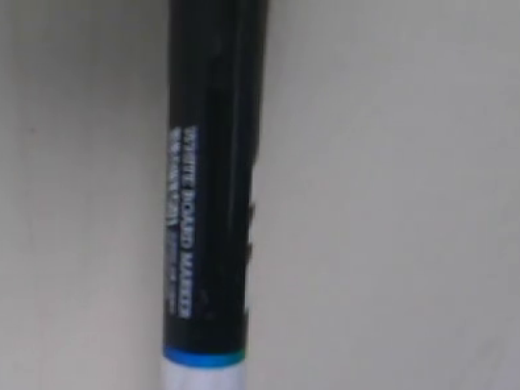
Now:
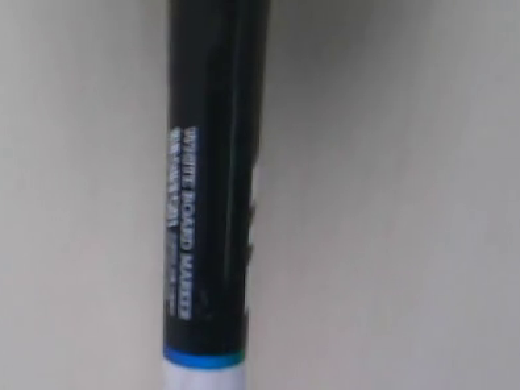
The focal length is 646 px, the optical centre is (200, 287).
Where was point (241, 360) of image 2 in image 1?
moved
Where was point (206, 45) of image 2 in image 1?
moved
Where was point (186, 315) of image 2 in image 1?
moved
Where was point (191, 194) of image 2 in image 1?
moved
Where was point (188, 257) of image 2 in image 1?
moved
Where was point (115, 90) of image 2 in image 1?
out of view
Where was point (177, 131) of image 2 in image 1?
moved
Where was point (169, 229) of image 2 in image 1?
moved
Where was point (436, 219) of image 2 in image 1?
out of view
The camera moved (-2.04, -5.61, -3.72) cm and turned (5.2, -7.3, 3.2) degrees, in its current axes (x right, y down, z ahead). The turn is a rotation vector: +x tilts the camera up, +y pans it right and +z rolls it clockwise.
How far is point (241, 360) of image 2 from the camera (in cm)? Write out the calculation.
In image 1: it moved, so can't triangulate
Estimated depth ~ 10.5 cm
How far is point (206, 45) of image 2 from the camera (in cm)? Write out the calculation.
In image 1: it moved, so can't triangulate
Estimated depth ~ 8.8 cm
